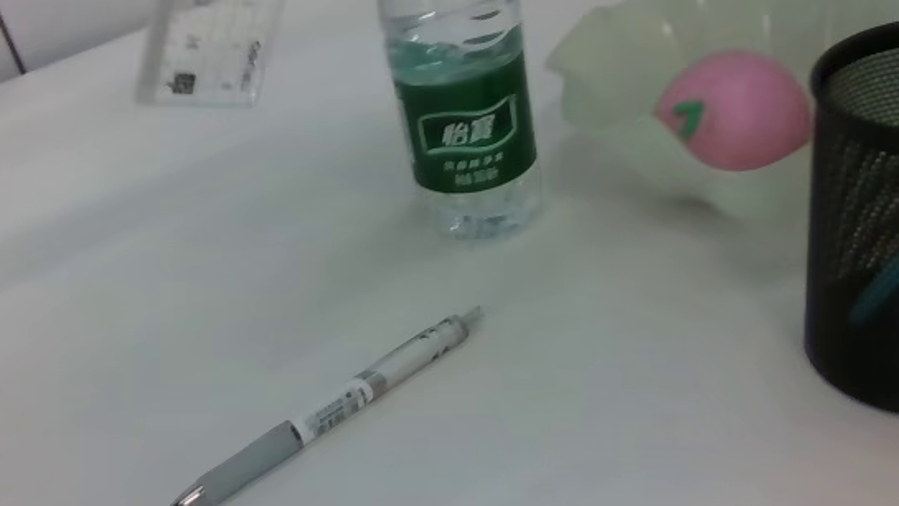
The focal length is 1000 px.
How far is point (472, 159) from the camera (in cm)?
44.0
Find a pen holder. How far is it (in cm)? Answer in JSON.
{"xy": [858, 224], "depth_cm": 30.2}
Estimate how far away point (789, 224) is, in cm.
42.5
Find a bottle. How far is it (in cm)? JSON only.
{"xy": [462, 74], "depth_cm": 42.0}
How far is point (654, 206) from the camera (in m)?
0.463
